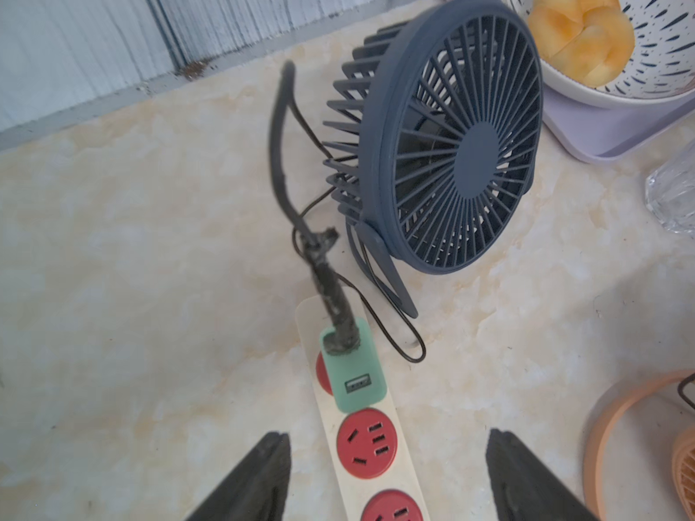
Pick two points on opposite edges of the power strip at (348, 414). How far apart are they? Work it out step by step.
Actual size ≈ 5.1 cm
Edge pixels: (322, 421), (393, 403)
Size in pixels = √((393 − 322)² + (421 − 403)²) = 73 px
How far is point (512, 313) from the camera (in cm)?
23.0
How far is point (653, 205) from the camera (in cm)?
25.3
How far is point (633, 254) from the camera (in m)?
0.25
